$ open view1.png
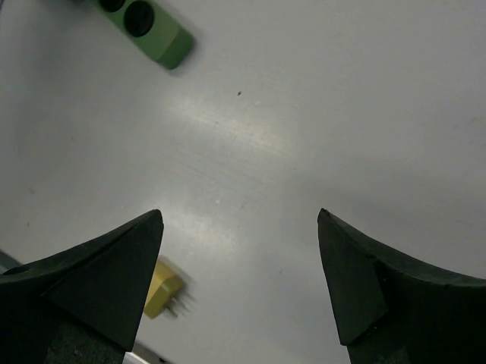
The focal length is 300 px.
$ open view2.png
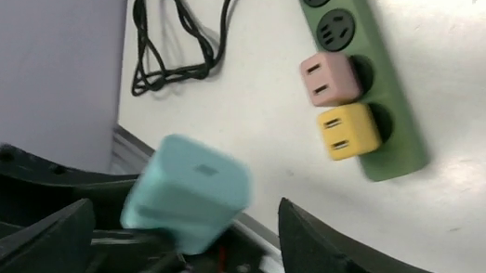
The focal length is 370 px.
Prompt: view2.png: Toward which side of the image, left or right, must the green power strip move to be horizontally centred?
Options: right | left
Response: left

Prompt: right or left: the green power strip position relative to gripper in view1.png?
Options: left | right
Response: left

